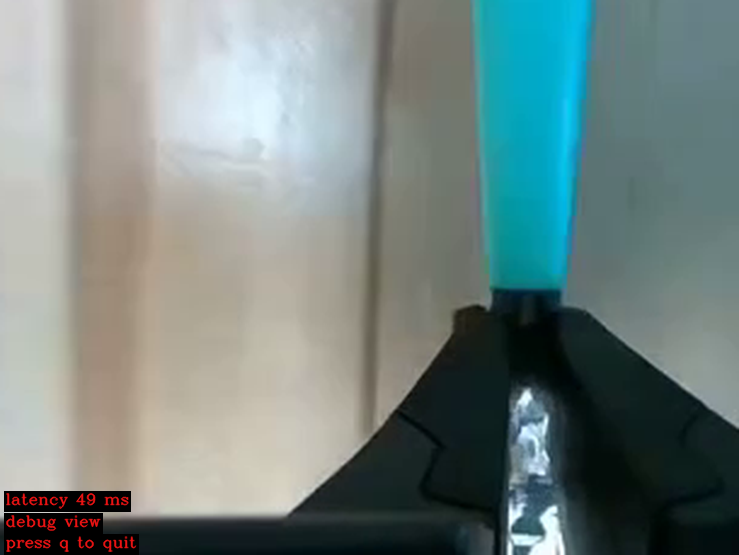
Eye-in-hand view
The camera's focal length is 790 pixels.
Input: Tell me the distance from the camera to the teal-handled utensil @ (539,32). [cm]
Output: 9 cm
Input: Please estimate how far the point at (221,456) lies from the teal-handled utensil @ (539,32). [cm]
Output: 8 cm
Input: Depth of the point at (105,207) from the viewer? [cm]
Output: 12 cm
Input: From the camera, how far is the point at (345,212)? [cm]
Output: 12 cm
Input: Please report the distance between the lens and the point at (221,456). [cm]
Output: 13 cm
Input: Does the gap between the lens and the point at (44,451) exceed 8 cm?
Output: yes
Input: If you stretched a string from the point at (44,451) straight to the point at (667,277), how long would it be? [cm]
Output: 10 cm
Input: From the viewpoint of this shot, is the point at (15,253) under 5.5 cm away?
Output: no
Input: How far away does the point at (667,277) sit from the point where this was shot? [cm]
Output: 12 cm
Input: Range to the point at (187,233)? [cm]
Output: 12 cm
